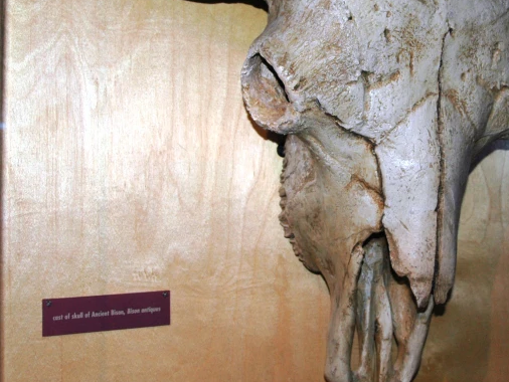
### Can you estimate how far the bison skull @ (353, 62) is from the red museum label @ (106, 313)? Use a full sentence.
As the crow flies, the red museum label @ (106, 313) to the bison skull @ (353, 62) is 40.8 cm.

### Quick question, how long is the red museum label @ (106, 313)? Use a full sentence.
At its longest, the red museum label @ (106, 313) measures roughly 14.3 cm.

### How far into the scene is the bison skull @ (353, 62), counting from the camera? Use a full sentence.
The distance between the lens and the bison skull @ (353, 62) is 106.2 cm.

